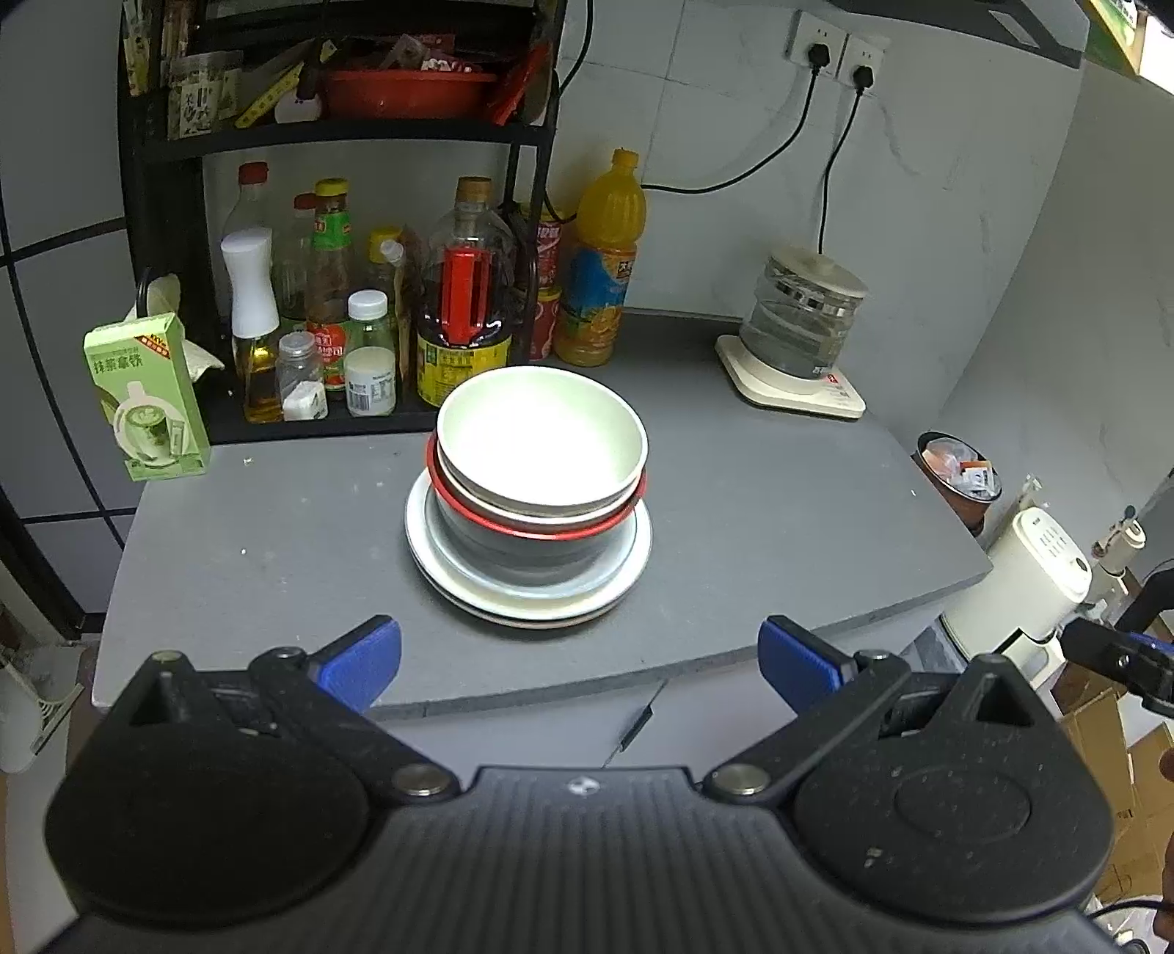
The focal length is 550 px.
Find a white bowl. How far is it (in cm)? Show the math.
Location: (540, 442)
Edges: (438, 441), (646, 441)
Size in the image = 646 − 438 = 208 px
True size ≈ 15.2 cm
Depth = focal length × true size ÷ size in the image = 550 × 15.2 ÷ 208 = 40.2 cm
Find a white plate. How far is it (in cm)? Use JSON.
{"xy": [532, 610], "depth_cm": 39.2}
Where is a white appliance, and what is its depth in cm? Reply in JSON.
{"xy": [1041, 574], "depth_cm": 62.8}
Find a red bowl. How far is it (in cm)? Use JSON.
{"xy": [356, 94], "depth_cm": 35.7}
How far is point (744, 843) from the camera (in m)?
0.047
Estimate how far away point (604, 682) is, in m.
0.409
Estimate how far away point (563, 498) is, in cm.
35.9
